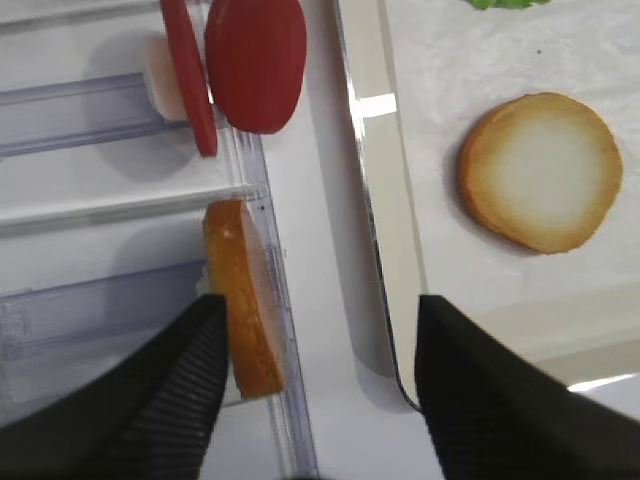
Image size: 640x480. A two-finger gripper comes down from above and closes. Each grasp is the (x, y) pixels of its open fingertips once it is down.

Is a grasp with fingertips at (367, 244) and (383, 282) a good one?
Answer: No

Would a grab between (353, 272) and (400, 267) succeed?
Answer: Yes

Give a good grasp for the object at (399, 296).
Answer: [[355, 267], [396, 259]]

